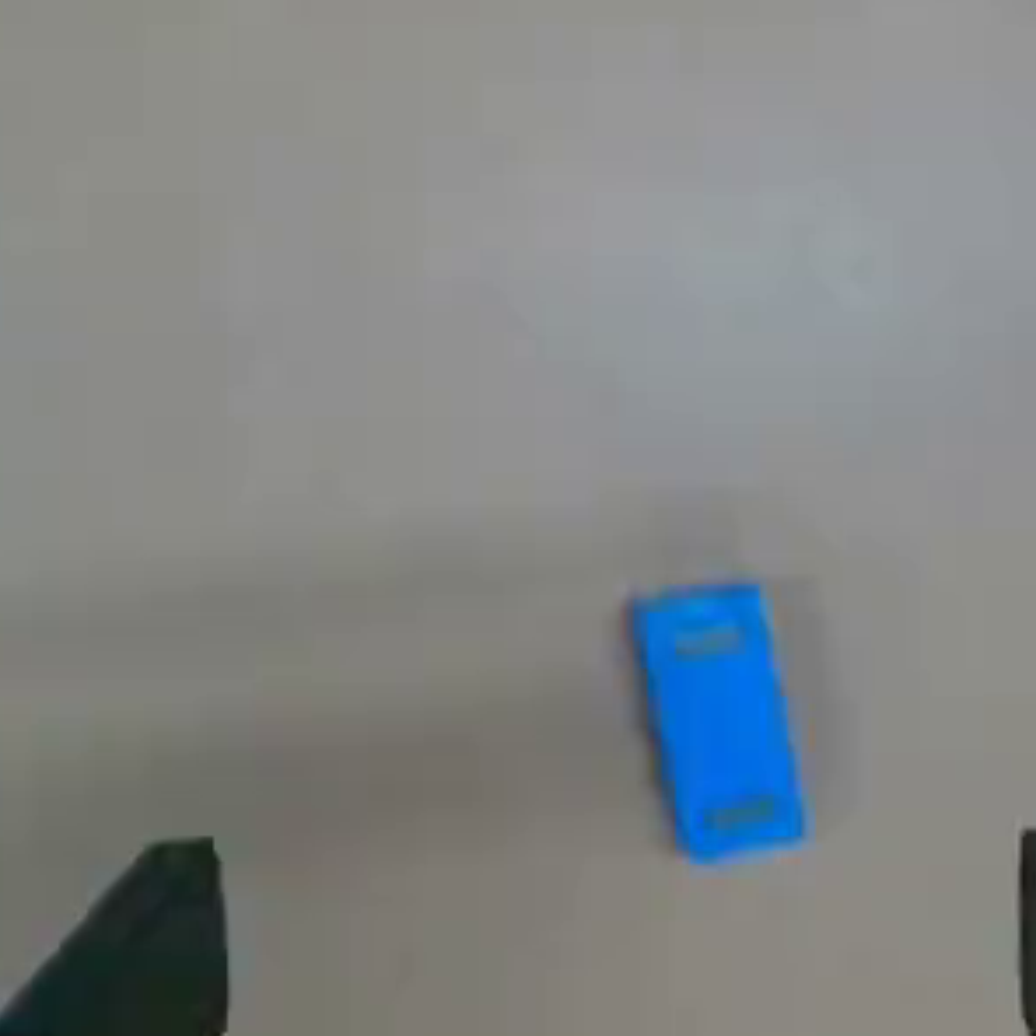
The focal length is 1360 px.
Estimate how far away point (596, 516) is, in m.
0.584
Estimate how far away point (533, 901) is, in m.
0.579
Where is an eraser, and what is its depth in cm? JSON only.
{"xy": [712, 722], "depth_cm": 55.6}
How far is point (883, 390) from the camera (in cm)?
59.6
